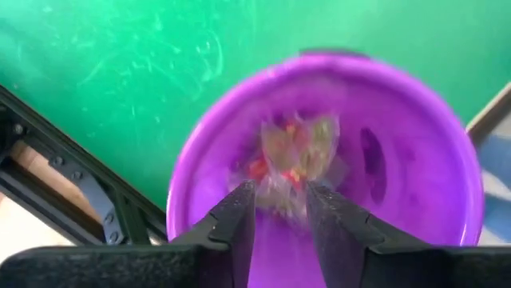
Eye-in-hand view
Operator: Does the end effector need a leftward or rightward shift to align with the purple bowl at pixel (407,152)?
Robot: Going by the photo, right.
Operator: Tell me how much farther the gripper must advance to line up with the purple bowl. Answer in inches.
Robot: Still 2.3 in.
